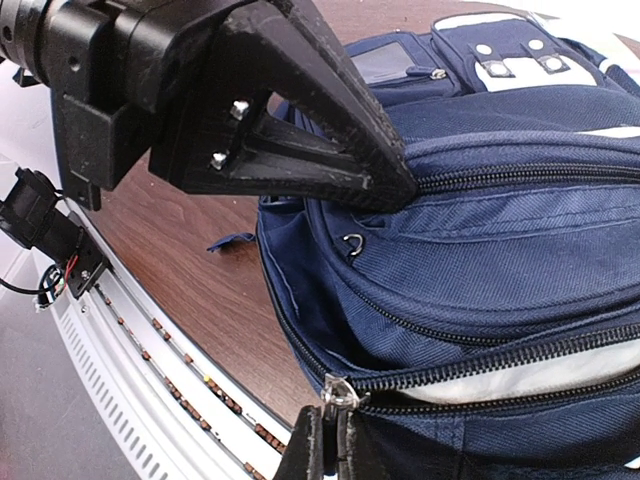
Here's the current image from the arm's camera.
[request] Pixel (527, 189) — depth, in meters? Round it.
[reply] 0.10 m
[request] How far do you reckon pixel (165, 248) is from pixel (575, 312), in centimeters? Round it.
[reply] 37 cm
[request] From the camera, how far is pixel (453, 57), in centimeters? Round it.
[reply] 26 cm
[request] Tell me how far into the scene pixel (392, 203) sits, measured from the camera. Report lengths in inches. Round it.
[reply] 5 in
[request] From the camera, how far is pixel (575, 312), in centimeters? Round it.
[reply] 8 cm
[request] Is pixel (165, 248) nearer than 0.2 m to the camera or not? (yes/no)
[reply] no
